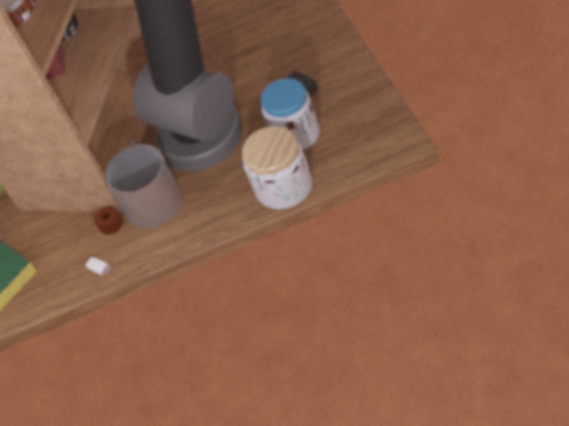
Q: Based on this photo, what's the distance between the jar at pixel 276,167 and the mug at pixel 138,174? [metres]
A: ~0.26 metres
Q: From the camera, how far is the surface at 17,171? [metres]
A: The camera is 1.38 metres from the surface at 17,171.
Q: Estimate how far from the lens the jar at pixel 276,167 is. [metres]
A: That's 1.28 metres.
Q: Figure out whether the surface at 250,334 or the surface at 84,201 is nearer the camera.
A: the surface at 84,201
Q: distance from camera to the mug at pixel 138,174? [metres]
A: Maybe 1.42 metres.
